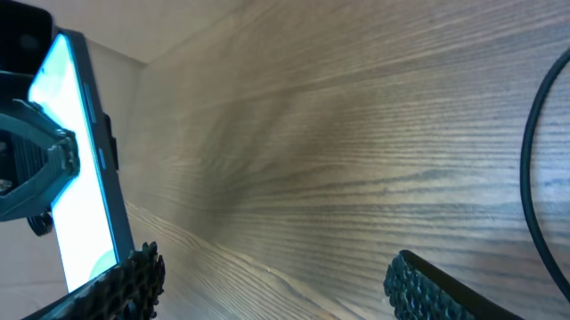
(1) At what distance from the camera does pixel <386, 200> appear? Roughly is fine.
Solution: 24 cm
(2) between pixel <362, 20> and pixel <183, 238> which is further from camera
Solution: Pixel <183, 238>
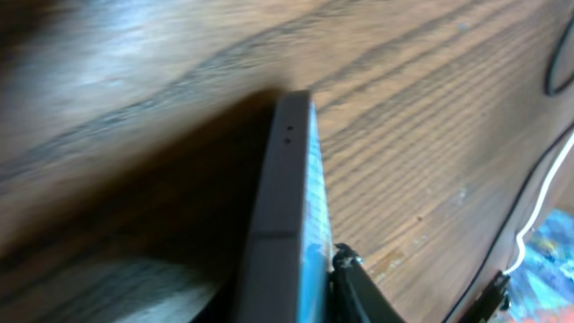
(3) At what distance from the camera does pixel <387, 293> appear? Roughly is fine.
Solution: 20 cm
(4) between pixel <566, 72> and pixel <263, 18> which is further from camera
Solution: Pixel <566, 72>
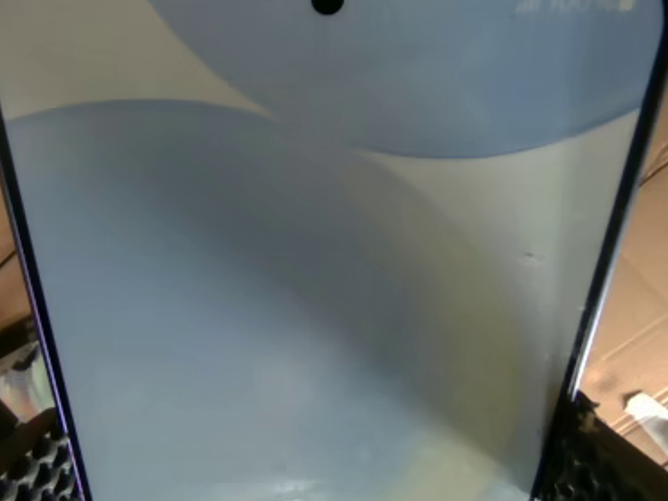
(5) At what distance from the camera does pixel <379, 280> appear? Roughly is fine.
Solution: 8 cm
